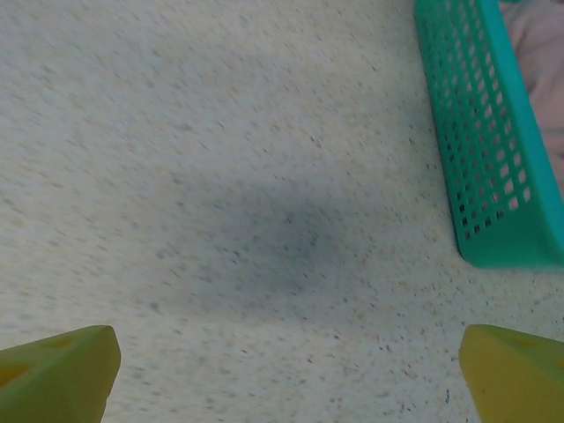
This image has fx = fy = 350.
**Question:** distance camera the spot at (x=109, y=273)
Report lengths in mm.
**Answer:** about 205 millimetres

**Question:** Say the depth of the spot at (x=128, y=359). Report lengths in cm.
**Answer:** about 19.0 centimetres

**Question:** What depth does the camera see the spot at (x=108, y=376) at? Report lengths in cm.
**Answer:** about 9.1 centimetres

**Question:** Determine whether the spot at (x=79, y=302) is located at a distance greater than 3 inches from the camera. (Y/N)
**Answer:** Y

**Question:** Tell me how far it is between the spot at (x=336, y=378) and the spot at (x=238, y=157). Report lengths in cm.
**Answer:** about 16.1 centimetres

